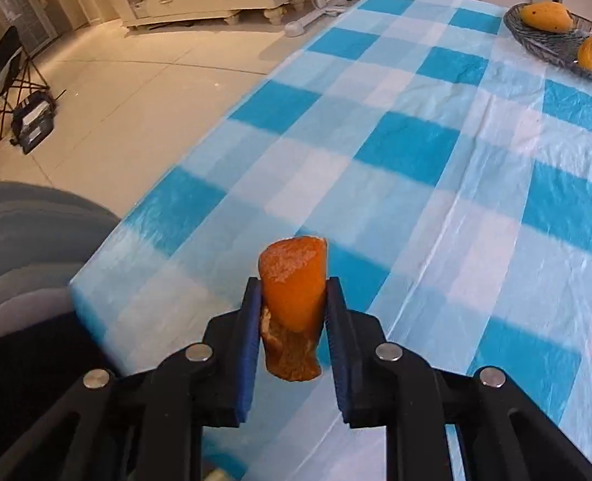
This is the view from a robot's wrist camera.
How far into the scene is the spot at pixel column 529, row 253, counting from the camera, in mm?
142
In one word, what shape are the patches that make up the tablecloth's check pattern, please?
Square
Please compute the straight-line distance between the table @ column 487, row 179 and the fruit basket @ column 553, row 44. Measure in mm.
216
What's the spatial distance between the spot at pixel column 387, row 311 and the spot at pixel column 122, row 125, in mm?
1363
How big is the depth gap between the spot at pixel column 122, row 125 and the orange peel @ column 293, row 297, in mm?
1069
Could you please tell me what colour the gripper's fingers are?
Black, or very dark
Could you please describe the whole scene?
A gripper is holding a piece of what looks like peel above a table covered with a checked cloth. A bowl with fruit in it sits near the far corner of the table. Beyond the table there is a tiled floor with a piece of pale furniture and some dark items on it.
